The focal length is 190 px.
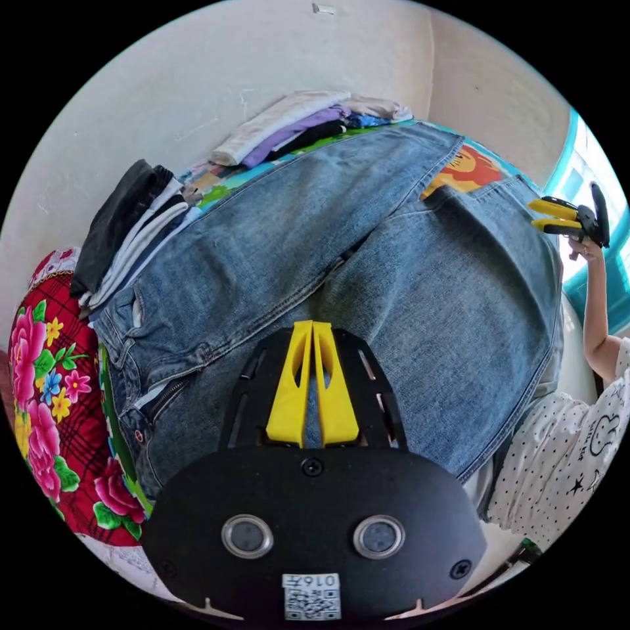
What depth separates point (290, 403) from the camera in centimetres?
7.1

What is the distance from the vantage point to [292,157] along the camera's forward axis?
0.434 m

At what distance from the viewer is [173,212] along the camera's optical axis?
12.06 inches

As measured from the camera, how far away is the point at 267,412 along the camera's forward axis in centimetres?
6.7

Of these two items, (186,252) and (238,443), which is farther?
(186,252)

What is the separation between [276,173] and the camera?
38.7cm

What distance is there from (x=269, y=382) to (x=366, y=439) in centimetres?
4.7

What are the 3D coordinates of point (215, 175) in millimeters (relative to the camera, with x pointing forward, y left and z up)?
(482, 342, 483)

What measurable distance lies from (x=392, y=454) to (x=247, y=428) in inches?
2.07

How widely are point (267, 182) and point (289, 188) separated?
0.079 m

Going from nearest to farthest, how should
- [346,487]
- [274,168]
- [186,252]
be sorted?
1. [346,487]
2. [186,252]
3. [274,168]

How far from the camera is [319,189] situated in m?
0.330

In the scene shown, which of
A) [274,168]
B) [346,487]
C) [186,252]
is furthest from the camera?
[274,168]

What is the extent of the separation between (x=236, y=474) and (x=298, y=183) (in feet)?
1.510

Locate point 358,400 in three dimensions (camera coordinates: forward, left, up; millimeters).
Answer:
(71, -18, -35)

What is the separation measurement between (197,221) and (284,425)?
1.531 ft

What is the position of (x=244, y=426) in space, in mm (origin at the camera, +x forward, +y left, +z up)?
(61, 28, -42)

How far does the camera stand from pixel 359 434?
0.196 feet

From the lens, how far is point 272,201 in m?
0.342

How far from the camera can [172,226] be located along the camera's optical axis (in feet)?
1.106

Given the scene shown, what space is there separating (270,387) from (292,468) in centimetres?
3.8

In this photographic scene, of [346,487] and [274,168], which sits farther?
[274,168]
